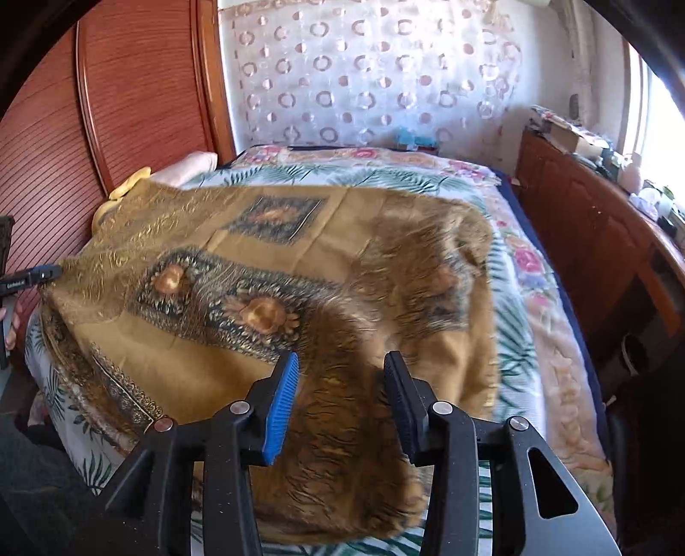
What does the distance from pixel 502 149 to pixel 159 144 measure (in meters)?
2.20

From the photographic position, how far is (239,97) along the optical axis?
5.510 feet

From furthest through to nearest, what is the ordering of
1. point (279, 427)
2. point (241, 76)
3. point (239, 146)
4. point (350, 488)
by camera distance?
1. point (239, 146)
2. point (241, 76)
3. point (350, 488)
4. point (279, 427)

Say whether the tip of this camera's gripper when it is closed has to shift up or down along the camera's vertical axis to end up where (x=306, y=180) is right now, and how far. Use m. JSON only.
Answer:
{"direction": "up", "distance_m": 0.205}

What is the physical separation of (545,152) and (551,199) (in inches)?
13.55

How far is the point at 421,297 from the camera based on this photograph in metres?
0.19

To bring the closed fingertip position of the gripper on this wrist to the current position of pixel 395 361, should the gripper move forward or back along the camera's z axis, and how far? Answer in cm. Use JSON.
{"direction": "back", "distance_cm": 2.4}

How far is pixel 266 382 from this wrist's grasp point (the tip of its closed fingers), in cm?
4.7

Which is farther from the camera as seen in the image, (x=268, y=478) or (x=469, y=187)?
(x=469, y=187)

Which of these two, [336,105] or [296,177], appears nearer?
[296,177]

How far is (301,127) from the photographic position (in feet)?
6.01

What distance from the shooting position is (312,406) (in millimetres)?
141

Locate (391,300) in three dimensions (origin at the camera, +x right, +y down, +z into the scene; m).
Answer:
(0.037, 0.006, 0.196)

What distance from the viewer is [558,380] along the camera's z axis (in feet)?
1.34

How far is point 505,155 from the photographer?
1570 millimetres

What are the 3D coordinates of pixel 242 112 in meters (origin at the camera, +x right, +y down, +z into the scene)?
(-0.857, -1.549, 1.786)

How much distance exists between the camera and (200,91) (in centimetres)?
90.2

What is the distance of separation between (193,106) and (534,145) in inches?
82.96

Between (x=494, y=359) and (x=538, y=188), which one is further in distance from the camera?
(x=538, y=188)

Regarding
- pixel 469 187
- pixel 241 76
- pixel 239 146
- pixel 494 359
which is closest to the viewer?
pixel 494 359

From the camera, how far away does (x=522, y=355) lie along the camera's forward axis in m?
0.17

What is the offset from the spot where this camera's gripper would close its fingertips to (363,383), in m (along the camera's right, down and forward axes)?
(0.011, 0.016, 0.017)

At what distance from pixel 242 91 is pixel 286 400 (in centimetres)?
245.7

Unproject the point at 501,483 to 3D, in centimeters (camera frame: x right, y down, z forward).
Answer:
(4.6, 5.5, 5.1)

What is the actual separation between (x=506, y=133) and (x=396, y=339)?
7.063ft

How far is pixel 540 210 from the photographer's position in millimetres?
1297

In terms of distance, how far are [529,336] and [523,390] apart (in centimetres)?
5.4
